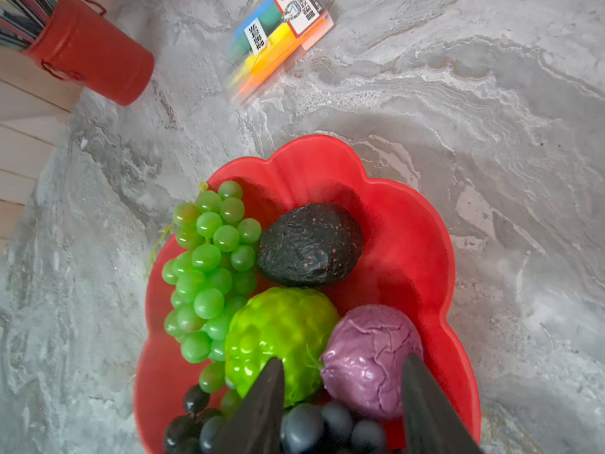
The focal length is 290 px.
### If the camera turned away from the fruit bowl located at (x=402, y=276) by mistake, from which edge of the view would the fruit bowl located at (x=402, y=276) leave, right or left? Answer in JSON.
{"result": "right"}

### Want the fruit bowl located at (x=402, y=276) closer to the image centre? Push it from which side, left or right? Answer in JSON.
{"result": "right"}

